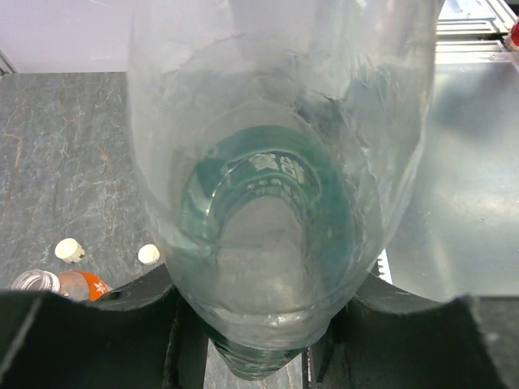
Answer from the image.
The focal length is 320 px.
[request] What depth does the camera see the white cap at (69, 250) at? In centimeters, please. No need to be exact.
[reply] 48 centimeters
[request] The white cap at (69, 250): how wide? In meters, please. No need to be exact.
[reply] 0.04 meters
